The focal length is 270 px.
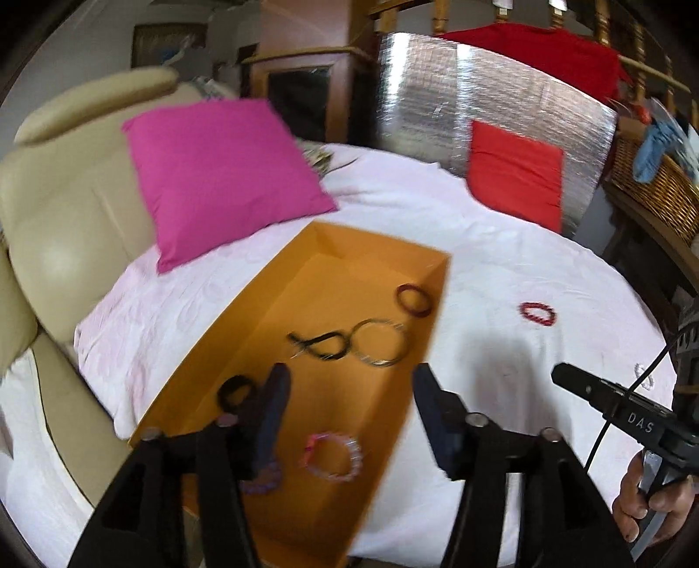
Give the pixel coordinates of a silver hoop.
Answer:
[381,348]

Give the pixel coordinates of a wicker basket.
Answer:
(655,192)

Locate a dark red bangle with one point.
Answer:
(414,300)

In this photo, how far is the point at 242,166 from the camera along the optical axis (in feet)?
1.383

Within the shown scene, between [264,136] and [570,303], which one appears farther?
[264,136]

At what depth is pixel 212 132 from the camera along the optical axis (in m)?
0.390

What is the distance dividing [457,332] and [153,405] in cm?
34.2

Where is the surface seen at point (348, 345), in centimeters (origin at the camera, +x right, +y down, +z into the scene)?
(0.0, 5.0, 28.9)

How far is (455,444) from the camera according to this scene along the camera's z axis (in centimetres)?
6.8

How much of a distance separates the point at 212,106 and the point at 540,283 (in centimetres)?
74.6

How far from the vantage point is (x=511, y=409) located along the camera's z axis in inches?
9.33

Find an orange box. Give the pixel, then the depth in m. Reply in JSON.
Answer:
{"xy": [245, 332], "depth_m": 0.288}

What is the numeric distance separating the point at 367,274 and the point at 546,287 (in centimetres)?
34.5

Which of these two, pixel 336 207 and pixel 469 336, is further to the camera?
pixel 336 207

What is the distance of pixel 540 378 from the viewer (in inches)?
10.36

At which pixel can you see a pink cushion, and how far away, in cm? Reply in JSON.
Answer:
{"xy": [219, 175], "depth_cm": 39.1}

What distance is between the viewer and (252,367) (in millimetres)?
268

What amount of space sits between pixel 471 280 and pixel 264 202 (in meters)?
0.382

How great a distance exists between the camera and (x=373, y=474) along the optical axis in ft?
0.626

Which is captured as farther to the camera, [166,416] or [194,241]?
[194,241]

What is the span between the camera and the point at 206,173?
378 mm

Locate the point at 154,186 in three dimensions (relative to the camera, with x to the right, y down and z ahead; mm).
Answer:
(-332, -193, 340)

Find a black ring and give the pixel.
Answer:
(236, 392)
